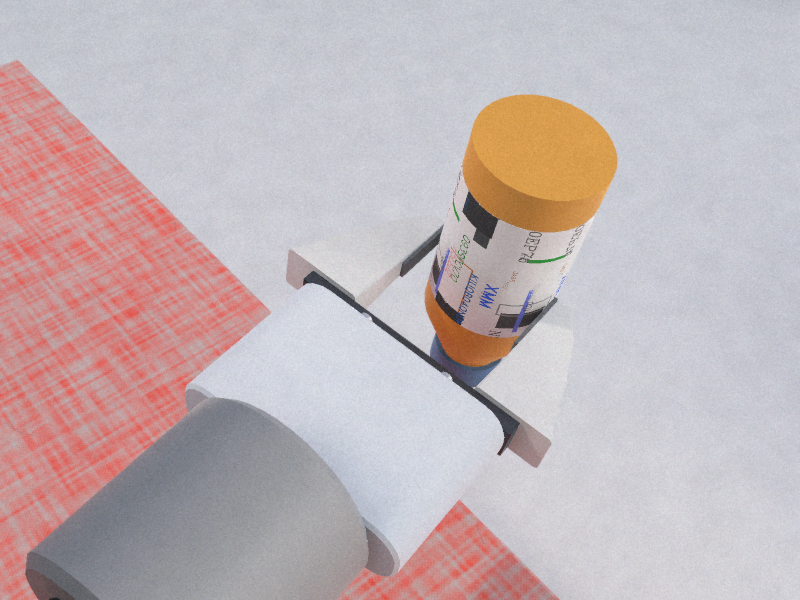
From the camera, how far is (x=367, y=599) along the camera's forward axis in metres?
0.404

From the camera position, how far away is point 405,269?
35.1 cm

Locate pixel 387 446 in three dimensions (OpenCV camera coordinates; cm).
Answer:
(-0.4, 4.5, 29.1)

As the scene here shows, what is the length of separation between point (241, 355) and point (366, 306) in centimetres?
5.9

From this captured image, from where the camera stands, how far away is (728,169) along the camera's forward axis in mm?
1880

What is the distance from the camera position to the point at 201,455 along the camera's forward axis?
0.259 meters

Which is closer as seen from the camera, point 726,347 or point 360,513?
point 360,513

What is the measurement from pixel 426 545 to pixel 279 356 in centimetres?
15.6

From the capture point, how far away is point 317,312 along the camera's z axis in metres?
0.317

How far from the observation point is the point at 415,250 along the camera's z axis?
35.3 cm

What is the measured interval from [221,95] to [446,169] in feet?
1.759

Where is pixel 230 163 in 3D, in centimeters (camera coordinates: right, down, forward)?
(-33.5, -26.9, 188.6)

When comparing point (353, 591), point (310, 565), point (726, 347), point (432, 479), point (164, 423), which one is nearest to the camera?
point (310, 565)

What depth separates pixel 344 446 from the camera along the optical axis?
0.289 m

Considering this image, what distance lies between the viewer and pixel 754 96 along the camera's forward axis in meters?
2.054

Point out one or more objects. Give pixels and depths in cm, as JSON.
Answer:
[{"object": "bottle", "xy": [513, 226], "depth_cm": 30.7}]

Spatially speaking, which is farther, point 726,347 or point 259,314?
point 726,347

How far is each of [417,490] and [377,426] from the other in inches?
0.94
